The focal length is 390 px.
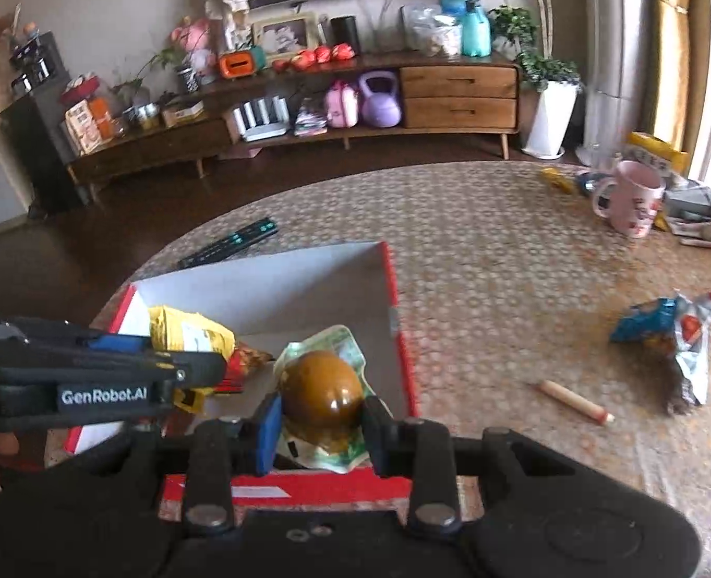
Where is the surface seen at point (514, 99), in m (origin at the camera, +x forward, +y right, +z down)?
(1.497, 0.723, -0.851)

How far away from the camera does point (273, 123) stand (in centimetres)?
186.5

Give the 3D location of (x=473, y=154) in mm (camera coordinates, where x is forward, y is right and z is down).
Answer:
(1722, 567, -641)

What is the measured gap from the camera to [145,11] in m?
1.531

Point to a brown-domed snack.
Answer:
(324,393)

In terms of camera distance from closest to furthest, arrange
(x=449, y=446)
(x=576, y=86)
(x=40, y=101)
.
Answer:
(x=449, y=446) < (x=576, y=86) < (x=40, y=101)

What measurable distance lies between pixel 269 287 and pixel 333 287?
6.7 centimetres

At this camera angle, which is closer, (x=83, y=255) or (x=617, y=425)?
(x=617, y=425)

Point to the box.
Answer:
[392, 291]

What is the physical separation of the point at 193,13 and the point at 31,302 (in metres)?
1.758

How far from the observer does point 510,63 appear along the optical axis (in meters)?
1.399

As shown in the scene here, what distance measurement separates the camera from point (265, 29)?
1.667m

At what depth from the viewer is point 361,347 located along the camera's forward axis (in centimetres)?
41.6

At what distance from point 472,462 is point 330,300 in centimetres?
33.9

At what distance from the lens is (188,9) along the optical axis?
154.2 centimetres

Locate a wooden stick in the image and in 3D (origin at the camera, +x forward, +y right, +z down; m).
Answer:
[575,402], at (0.327, 0.219, 0.107)

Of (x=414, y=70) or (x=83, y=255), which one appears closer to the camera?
(x=414, y=70)

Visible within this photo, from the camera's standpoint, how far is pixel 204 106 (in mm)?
1773

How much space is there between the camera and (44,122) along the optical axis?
1.650 meters

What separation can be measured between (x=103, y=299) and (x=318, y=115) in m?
1.289
